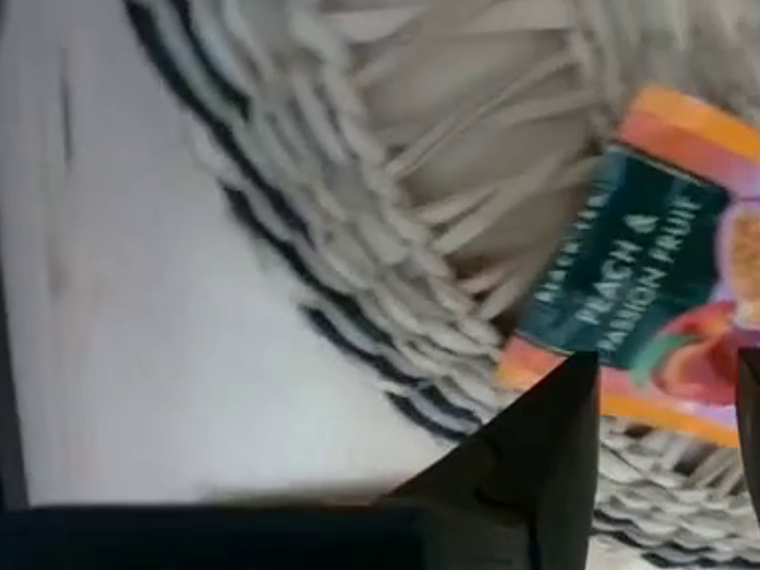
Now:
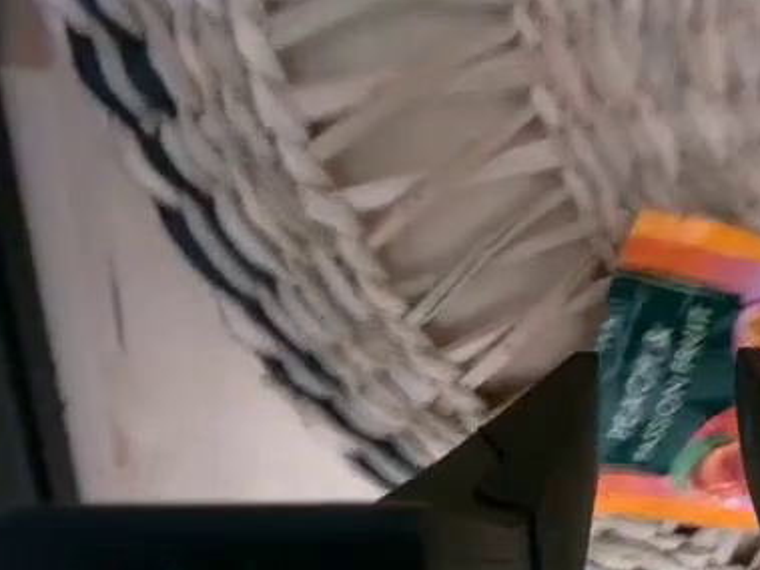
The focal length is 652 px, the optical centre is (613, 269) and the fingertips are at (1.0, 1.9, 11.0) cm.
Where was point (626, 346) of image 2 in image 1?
[608, 224]
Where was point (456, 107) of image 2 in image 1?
out of view
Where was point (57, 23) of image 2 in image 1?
out of view
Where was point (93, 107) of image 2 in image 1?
out of view
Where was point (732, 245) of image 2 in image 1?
[729, 137]
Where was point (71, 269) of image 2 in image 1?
[13, 55]
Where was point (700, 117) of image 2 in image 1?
out of view
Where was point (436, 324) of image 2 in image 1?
[415, 179]
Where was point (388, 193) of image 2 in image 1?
[382, 26]
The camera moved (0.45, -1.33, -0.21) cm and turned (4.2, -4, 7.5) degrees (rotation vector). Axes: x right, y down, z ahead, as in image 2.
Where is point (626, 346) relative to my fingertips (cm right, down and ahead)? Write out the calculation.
Same point in image 1: (608, 224)
Lens distortion: small
With the camera's turn undone = (608, 224) rotated by (-4.2, 4, -7.5) degrees = (651, 270)
Disparity in y = 270 - 346 = -76 px
Pixels from centre = 270 - 269 = 1 px
Depth = (focal length * move down - pixels from centre * move ahead) / disparity = (652 * (-1.33) - 1 * (-0.21)) / (-76) = (-867.16 - (-0.21)) / (-76) = -866.95 / (-76) = 11.4 cm
Right of the camera = (x - centre x) * depth / focal length = (626 - 613) * 11.4 / 652 = 0.2 cm
Down from the camera = (y - centre y) * depth / focal length = (346 - 269) * 11.4 / 652 = 1.3 cm
From the fingertips = (right, down, depth) - fingertips = (0.2, 1.3, 11.4) - (1.0, 1.9, 11.0) = (-0.8, -0.6, 0.4) cm
Would closing now pinch that exact spot? maybe
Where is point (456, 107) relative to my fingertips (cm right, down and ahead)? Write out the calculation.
Same point in image 1: out of view, so can't triangulate
Estimated depth ≈ 10.3 cm
Right of the camera = (x - centre x) * depth / focal length = (456 - 613) * 10.3 / 652 = -2.5 cm
Down from the camera = (y - centre y) * depth / focal length = (107 - 269) * 10.3 / 652 = -2.6 cm
From the fingertips = (right, down, depth) - fingertips = (-2.5, -2.6, 10.3) - (1.0, 1.9, 11.0) = (-3.5, -4.5, -0.7) cm
Would closing now pinch that exact spot? no
